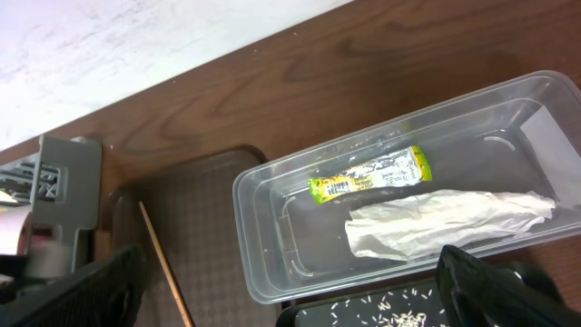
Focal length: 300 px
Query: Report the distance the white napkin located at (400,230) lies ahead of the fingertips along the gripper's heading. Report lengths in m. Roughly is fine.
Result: 0.19 m.
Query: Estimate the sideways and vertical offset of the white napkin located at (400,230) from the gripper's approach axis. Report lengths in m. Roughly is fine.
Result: Right: 0.12 m / down: 0.13 m.
